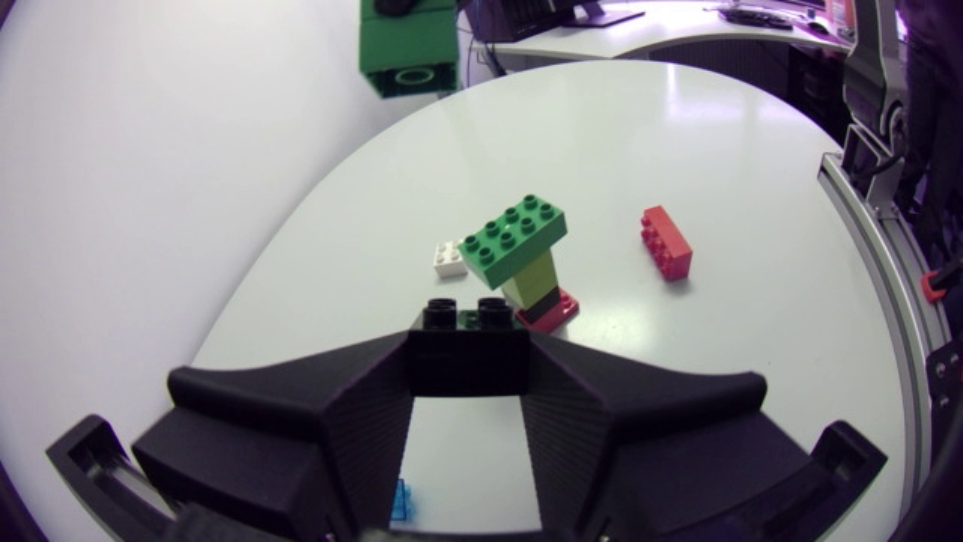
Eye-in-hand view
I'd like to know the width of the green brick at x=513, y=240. Approx. 3.5 centimeters
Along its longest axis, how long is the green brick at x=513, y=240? Approx. 6.4 centimeters
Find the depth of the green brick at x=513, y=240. Approx. 19.7 centimeters
